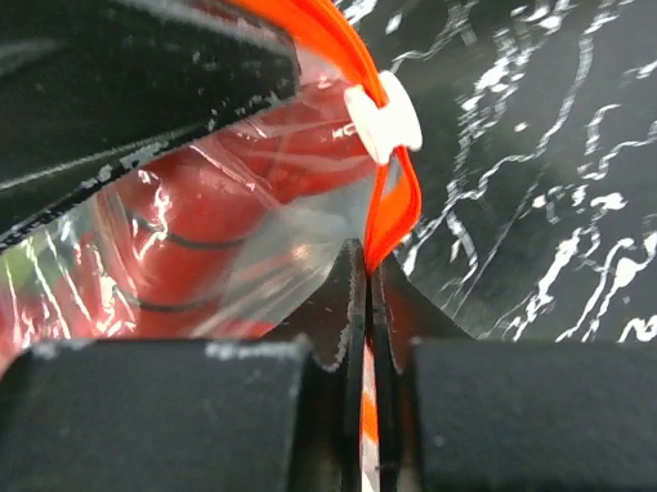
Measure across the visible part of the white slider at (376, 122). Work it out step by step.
Physical size ≈ 1.2 cm
Endpoints: (357, 132), (411, 105)
Size in pixels = √((411 − 357)² + (132 − 105)²) = 60 px
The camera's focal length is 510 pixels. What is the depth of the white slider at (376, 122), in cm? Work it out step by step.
Depth = focal length × physical size ÷ size in pixels = 510 × 1.2 ÷ 60 = 10.2 cm
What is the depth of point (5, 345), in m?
0.237
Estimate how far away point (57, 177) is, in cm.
7.8
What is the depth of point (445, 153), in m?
0.306
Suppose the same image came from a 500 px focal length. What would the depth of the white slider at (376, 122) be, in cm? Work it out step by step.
Depth = focal length × physical size ÷ size in pixels = 500 × 1.2 ÷ 60 = 10.0 cm
